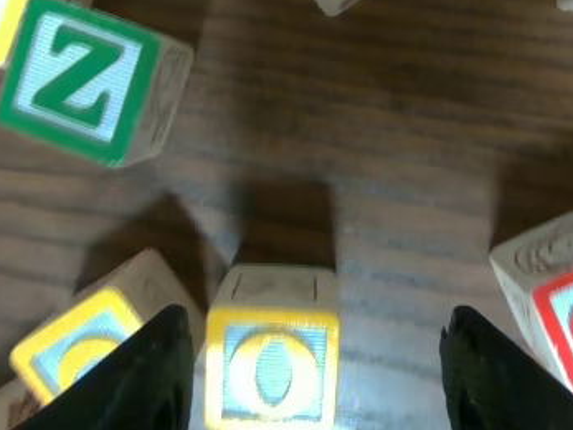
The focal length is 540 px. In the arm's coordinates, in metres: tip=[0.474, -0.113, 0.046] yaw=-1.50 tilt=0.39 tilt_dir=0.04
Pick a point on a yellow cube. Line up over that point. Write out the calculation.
Yellow cube: at (273, 323)
Where the gripper would land: (307, 283)
Error right in the image ≈ -0.007 m
Error up in the image ≈ -0.006 m
Image right, in the arm's axes = (cos(yaw), sin(yaw)) = (cos(-1.50), sin(-1.50)) = (0.071, -0.997)
Image up, in the arm's axes = (-sin(yaw), cos(yaw)) = (0.997, 0.071)
Move = error right · image right + error up · image up = -0.007 · (0.071, -0.997) + (-0.006) · (0.997, 0.071) = (-0.006, 0.007) m
Target = tip + move = (0.474, -0.113) + (-0.006, 0.007) = (0.468, -0.106) m
Distance to move = √((-0.006)² + 0.007²) = 0.009 m
Lined up before the move (within 0.02 m)? 0.009 < 0.02, so yes
